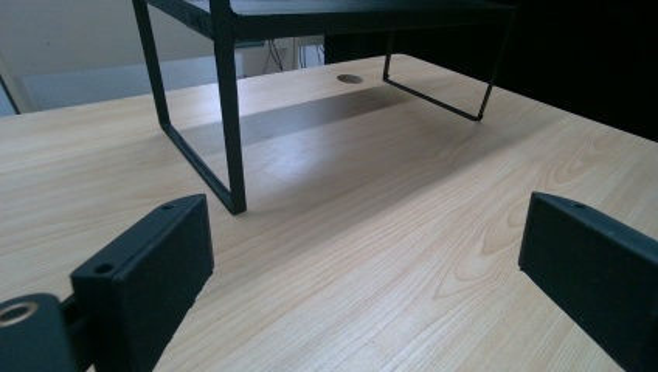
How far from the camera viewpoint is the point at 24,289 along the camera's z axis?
0.239 m

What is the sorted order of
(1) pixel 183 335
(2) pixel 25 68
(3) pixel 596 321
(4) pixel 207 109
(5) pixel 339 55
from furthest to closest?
1. (5) pixel 339 55
2. (2) pixel 25 68
3. (4) pixel 207 109
4. (1) pixel 183 335
5. (3) pixel 596 321

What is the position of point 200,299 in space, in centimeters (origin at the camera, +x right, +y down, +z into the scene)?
(-9.3, 8.2, 24.3)

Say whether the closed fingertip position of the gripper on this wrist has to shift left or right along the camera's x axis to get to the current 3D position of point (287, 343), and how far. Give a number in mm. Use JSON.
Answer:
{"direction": "left", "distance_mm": 37}

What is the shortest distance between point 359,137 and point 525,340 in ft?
1.036

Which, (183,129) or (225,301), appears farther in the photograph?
(183,129)

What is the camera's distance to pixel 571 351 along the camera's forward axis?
0.798 ft

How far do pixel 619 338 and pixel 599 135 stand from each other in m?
0.659

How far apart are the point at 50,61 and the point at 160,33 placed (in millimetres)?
413

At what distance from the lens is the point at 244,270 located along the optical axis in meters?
0.270

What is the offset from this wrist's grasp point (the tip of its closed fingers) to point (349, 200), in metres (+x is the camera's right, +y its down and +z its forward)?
(0.012, 0.008, 0.244)

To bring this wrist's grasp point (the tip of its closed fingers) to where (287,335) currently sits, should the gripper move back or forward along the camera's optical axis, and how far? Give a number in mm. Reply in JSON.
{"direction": "forward", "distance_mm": 115}

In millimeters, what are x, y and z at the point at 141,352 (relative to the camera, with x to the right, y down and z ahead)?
(-36, 32, 65)

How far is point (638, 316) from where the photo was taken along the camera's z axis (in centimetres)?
6.6

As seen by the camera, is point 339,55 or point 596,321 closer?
point 596,321

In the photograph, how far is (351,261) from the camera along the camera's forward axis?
28.9cm

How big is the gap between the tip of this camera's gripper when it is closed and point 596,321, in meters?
0.068

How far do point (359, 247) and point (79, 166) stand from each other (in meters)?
0.314

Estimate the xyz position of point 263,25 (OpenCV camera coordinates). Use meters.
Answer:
(-0.047, -0.114, 0.238)

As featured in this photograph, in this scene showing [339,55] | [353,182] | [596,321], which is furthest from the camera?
[339,55]

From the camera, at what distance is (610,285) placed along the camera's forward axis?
0.237 ft

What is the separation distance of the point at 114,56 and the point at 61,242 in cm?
139.8

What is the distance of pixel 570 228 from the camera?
0.082 metres

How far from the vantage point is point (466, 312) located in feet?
0.846

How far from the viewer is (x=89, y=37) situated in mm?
1286

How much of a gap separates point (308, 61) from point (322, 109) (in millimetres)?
1546

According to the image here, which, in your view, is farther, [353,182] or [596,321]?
[353,182]
